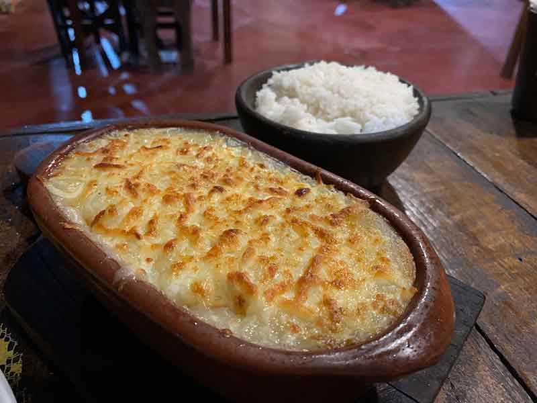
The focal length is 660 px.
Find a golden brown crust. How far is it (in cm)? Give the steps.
Pixel: (241, 238)
Endpoints: (59, 165), (405, 302)
Size in the image = sqrt((405 - 59)**2 + (302 - 165)**2) = 372 px
Physical size ~ 19.3 cm
Depth = focal length * physical size / size in the image = 660 * 19.3 / 372 = 34.2 cm
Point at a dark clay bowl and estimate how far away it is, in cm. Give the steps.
Pixel: (334, 148)
Endpoints: (237, 111), (407, 156)
Size in the image = sqrt((407 - 237)**2 + (156 - 111)**2) = 176 px
Physical size ~ 11.9 cm
Depth = focal length * physical size / size in the image = 660 * 11.9 / 176 = 44.6 cm
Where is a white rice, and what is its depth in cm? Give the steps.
Pixel: (336, 99)
Endpoints: (256, 97), (417, 103)
Size in the image = sqrt((417 - 256)**2 + (103 - 97)**2) = 161 px
Physical size ~ 12.1 cm
Depth = focal length * physical size / size in the image = 660 * 12.1 / 161 = 49.6 cm
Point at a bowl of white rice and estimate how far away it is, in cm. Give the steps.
Pixel: (335, 116)
Endpoints: (235, 97), (421, 132)
Size in the image = sqrt((421 - 235)**2 + (132 - 97)**2) = 189 px
Physical size ~ 13.8 cm
Depth = focal length * physical size / size in the image = 660 * 13.8 / 189 = 48.2 cm
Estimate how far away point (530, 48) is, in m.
0.59
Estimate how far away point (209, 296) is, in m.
0.32
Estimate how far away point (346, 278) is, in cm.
32.9
